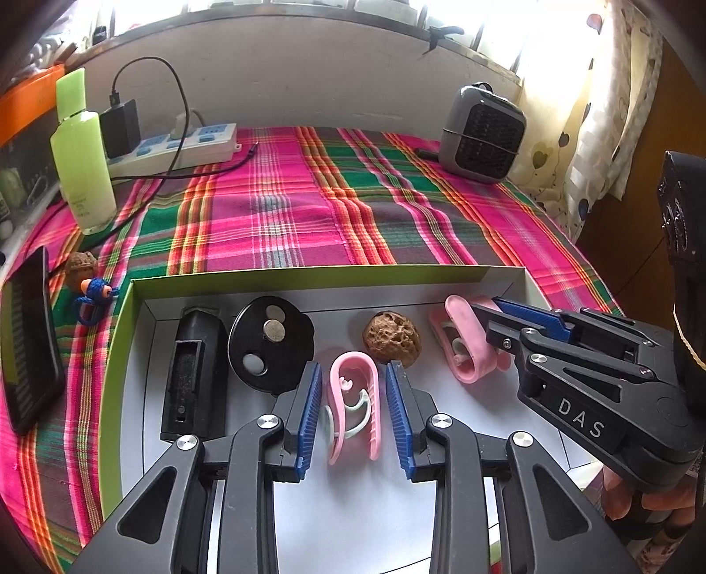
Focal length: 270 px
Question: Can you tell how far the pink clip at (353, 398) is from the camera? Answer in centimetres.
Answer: That's 11.5cm.

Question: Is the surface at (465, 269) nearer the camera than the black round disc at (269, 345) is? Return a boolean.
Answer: False

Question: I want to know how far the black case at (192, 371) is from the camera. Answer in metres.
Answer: About 0.097m from the camera.

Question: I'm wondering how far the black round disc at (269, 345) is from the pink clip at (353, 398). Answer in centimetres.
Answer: Close to 4.3cm.

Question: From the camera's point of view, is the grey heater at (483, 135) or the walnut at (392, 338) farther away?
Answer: The grey heater is more distant.

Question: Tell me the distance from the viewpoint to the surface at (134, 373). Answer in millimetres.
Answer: It's about 95mm away.

